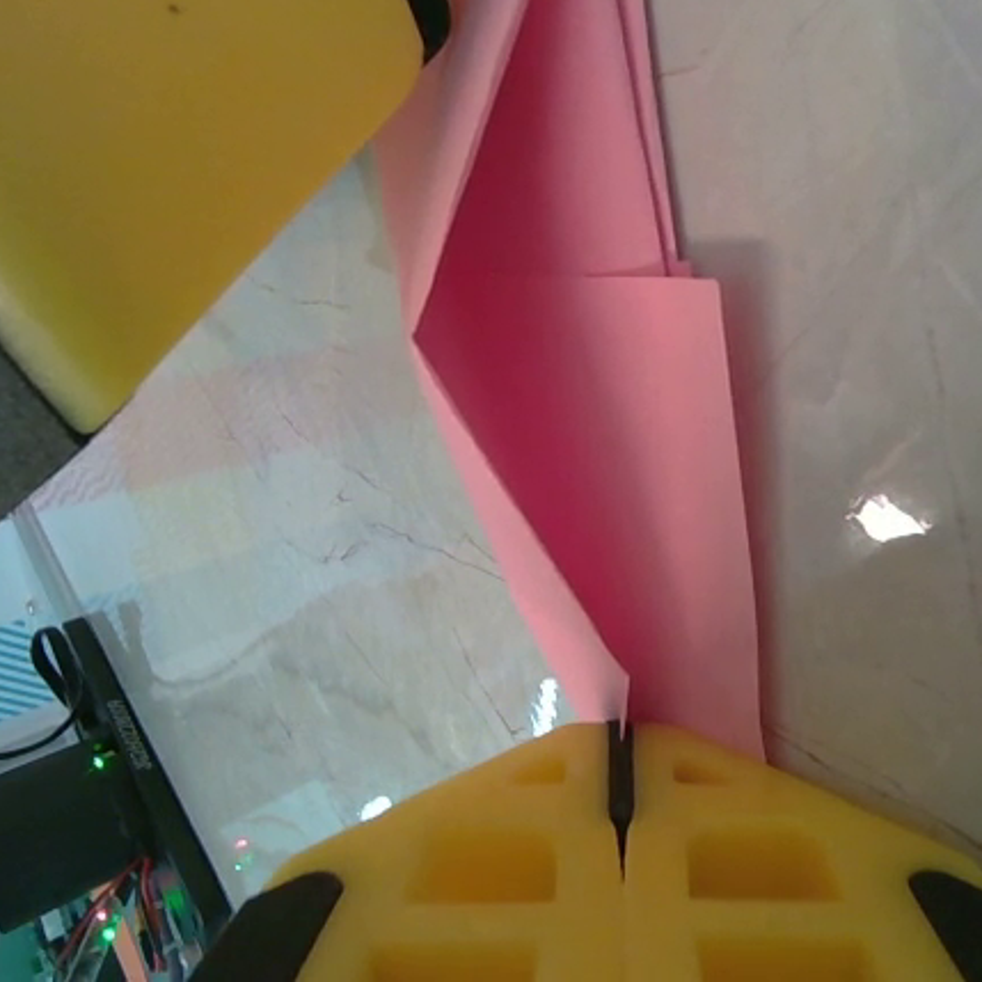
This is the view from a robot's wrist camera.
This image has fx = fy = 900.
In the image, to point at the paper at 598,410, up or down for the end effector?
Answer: up
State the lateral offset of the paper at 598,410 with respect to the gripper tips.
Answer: left: 0.3 centimeters
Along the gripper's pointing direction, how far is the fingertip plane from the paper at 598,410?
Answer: 1.1 centimeters
